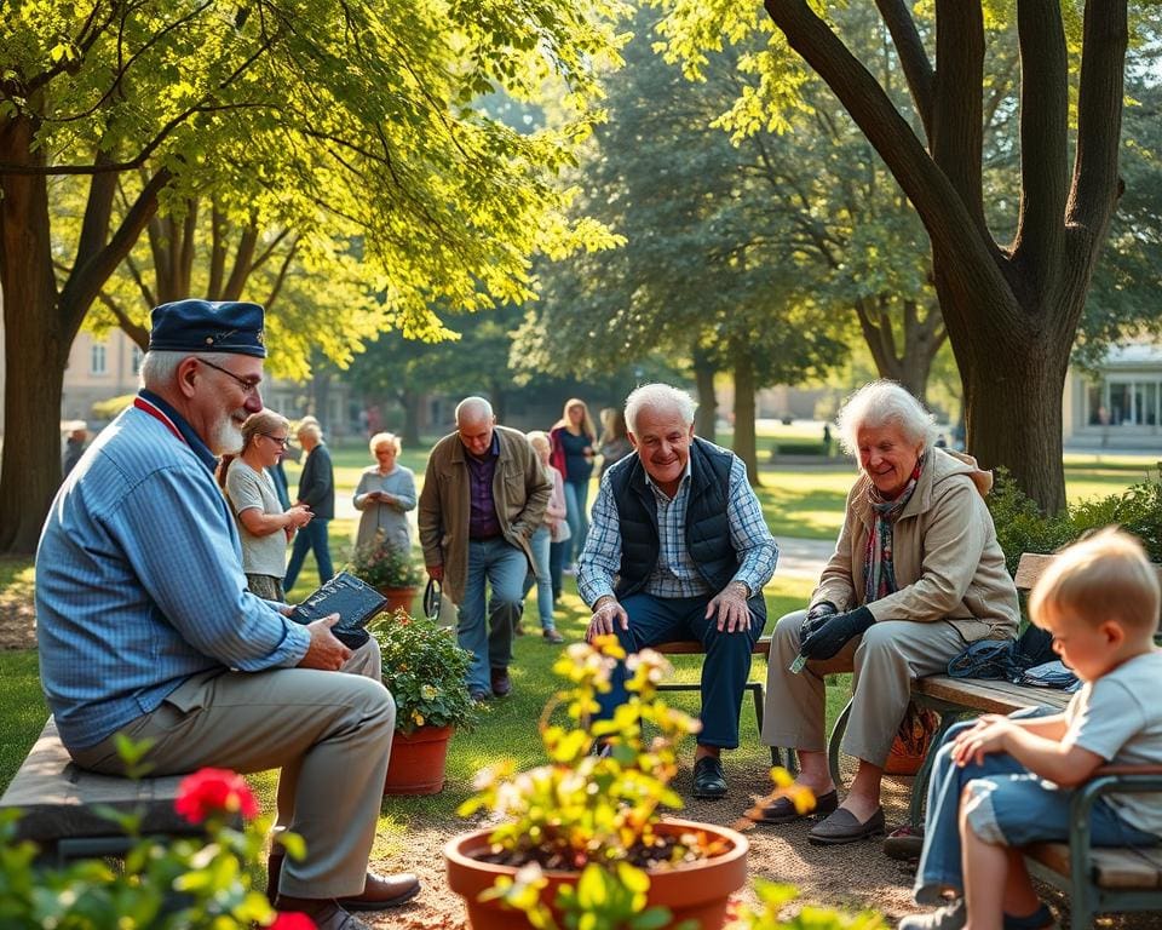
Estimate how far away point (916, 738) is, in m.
7.539
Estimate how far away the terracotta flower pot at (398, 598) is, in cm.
1430.5
